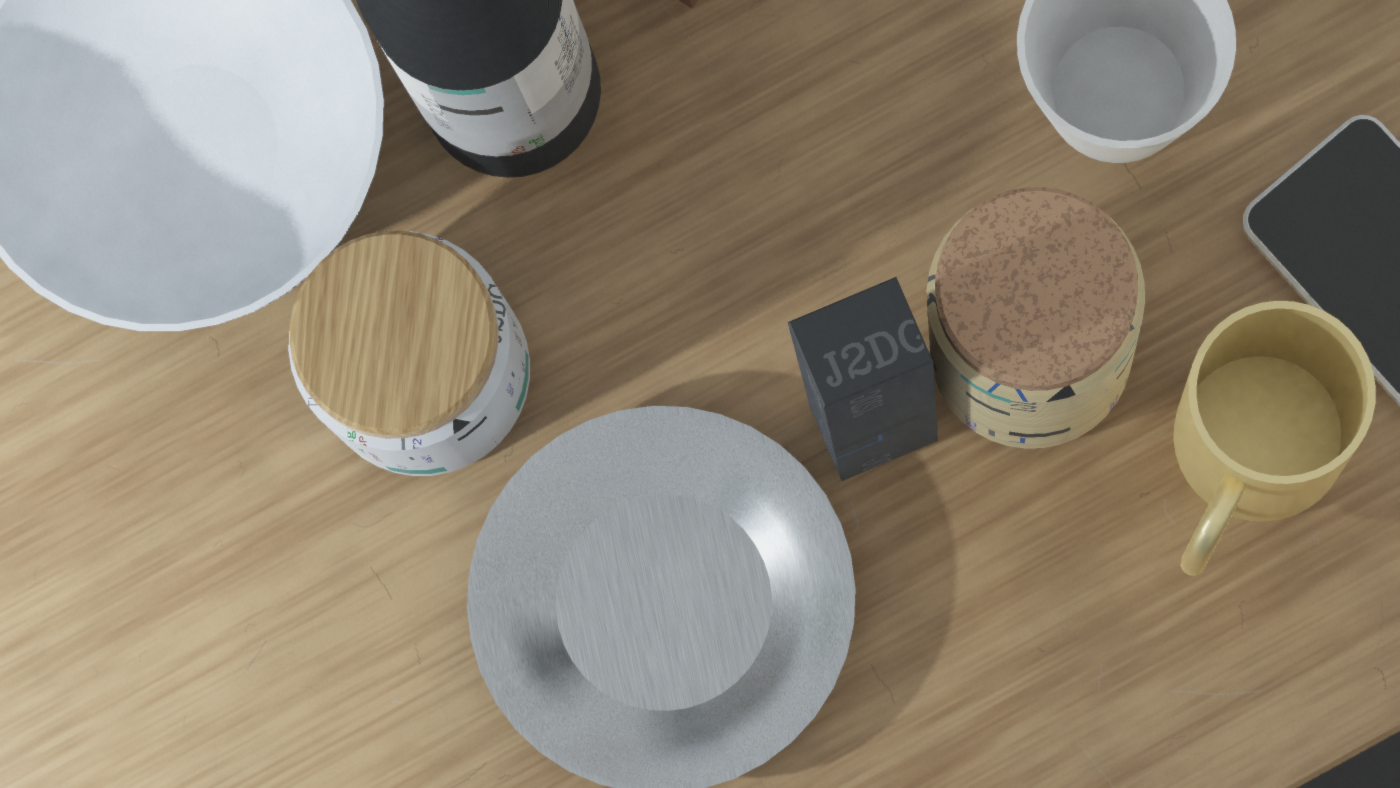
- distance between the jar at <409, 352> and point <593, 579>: 0.14 metres
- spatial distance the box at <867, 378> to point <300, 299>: 0.25 metres
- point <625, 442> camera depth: 1.54 metres
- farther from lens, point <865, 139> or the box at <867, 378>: point <865, 139>
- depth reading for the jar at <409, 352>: 1.47 metres
